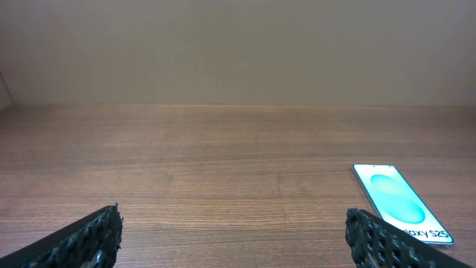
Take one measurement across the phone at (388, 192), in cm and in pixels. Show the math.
True size: about 14.1 cm
Endpoints: (366, 165), (429, 243)
Size in pixels = sqrt((429 - 366)^2 + (243 - 165)^2) = 100 px
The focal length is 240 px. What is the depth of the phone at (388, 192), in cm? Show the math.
Distance from the camera = focal length * true size / size in pixels = 240 * 14.1 / 100 = 33.8 cm
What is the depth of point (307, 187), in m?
0.365
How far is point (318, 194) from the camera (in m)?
0.352
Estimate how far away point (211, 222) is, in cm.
30.5
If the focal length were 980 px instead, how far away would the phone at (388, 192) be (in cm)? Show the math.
Distance from the camera = focal length * true size / size in pixels = 980 * 14.1 / 100 = 138.2 cm
